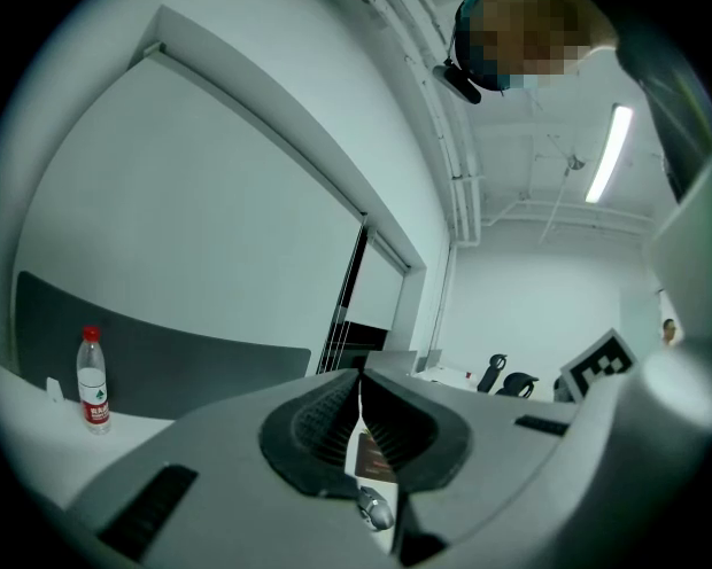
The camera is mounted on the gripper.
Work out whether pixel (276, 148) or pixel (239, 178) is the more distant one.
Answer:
pixel (276, 148)
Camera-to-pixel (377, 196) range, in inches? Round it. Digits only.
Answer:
33
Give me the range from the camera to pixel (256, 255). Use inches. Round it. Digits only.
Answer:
22
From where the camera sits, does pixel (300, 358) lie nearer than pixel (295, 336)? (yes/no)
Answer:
yes
